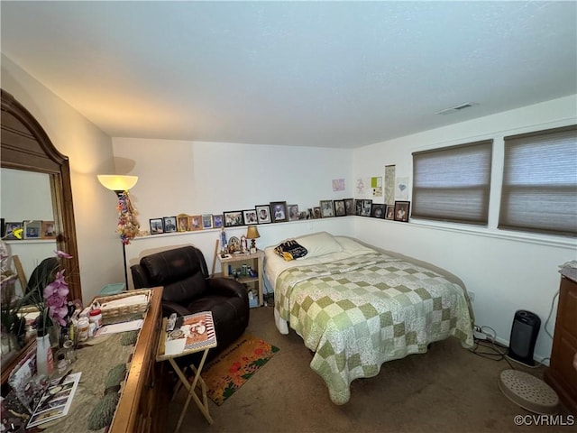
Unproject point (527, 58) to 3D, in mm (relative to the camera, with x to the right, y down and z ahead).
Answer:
(1320, -872, 1287)

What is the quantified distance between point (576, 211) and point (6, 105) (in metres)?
3.78

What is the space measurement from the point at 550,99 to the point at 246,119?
262cm

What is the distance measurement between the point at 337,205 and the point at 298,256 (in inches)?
56.9

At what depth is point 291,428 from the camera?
1635 millimetres

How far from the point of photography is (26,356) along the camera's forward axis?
1.00 m

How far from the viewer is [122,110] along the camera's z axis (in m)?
1.92

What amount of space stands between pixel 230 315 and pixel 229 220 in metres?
1.48

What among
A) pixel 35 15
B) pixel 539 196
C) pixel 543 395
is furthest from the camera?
pixel 539 196

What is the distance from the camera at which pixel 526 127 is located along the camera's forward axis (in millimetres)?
2111

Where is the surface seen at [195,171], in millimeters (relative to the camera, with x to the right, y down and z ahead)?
(-1293, -618, 3234)

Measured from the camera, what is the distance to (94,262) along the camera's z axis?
2072 millimetres

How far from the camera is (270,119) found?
2.30m

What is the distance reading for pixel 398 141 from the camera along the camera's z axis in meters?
3.32

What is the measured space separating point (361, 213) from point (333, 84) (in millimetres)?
2844

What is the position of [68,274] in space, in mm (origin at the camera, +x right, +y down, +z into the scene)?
(-1520, 403, 1616)

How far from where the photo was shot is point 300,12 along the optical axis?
905mm

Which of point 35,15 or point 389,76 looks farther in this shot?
point 389,76

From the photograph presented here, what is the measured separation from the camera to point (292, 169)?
3809 millimetres

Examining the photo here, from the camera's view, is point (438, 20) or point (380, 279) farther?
point (380, 279)

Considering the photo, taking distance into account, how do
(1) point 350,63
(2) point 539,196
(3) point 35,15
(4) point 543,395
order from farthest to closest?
1. (2) point 539,196
2. (4) point 543,395
3. (1) point 350,63
4. (3) point 35,15

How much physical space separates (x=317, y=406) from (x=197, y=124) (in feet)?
8.94

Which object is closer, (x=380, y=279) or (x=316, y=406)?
(x=316, y=406)
